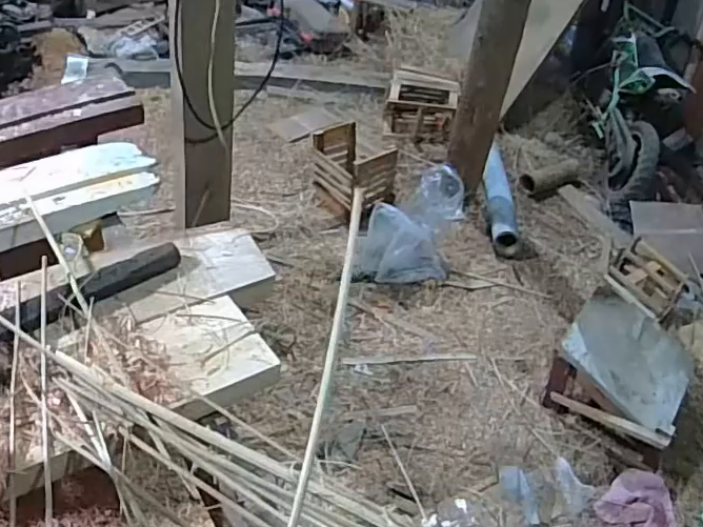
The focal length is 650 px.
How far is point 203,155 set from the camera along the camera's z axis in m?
1.288

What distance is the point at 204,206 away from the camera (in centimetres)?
134.1

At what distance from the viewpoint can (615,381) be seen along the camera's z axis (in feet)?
4.274

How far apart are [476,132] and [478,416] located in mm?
801

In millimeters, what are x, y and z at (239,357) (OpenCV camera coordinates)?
(-111, 93, 634)

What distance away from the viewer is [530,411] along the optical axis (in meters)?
1.405

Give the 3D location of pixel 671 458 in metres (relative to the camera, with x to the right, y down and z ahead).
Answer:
(0.805, 0.411, 1.380)

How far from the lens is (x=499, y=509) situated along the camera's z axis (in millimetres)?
556

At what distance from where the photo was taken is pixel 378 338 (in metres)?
1.479

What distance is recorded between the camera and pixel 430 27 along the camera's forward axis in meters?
2.786

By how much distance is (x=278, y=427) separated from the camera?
1.208 meters

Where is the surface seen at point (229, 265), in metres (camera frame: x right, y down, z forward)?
(-0.139, 0.003, 0.731)

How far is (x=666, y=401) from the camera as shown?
1297 mm
